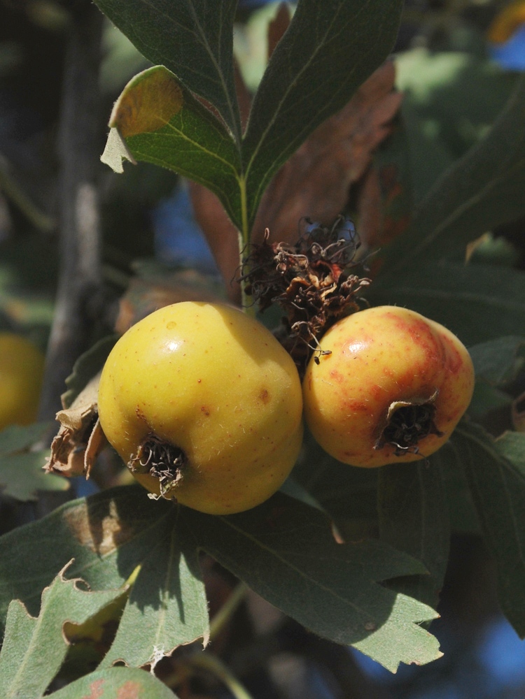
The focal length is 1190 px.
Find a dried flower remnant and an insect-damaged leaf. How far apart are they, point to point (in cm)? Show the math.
Dried flower remnant: at (306, 283), depth ≈ 12.2 cm
Insect-damaged leaf: at (323, 577), depth ≈ 11.8 cm
Gap in the image plane ≈ 2.9 cm
Depth gap = 12.2 − 11.8 = 0.4 cm
Straight-line distance = √(gap in the image plane² + depth gap²) = √(2.9² + 0.4²) = 2.9 cm
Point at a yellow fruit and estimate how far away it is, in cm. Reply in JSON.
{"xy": [204, 406], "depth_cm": 10.9}
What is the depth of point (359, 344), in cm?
11.5
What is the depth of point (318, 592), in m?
0.12
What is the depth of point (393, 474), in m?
0.12
